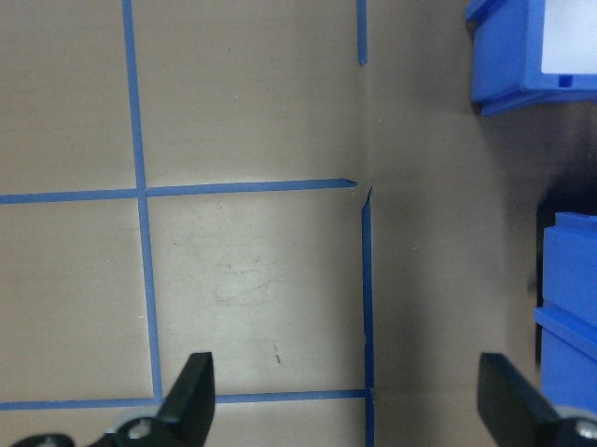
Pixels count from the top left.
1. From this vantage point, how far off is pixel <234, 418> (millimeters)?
Roughly 497 millimeters
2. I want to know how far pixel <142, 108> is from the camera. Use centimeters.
Roughly 46.1 centimeters
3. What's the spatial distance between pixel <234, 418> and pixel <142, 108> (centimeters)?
Roughly 36.2 centimeters
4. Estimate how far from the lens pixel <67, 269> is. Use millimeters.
Roughly 481 millimeters
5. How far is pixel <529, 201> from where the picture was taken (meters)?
Roughly 0.466 meters
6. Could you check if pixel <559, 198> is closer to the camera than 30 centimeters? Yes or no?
No
